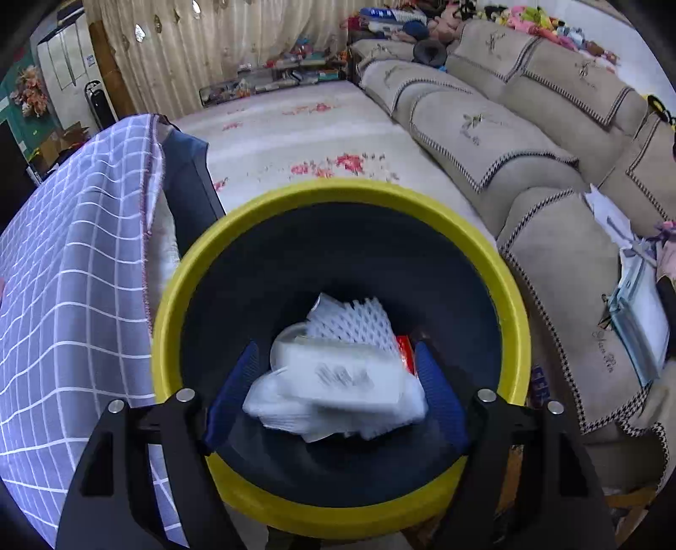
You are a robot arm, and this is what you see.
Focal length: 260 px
Which is nearest the camera out of the surface at (506, 343) and the surface at (202, 183)? the surface at (506, 343)
depth from camera for the surface at (286, 93) ~161.2 cm
What distance separates the surface at (393, 103) from the camera? ~111.2 cm
What's the distance between the surface at (506, 343) and the surface at (286, 93)? ~213.1 cm
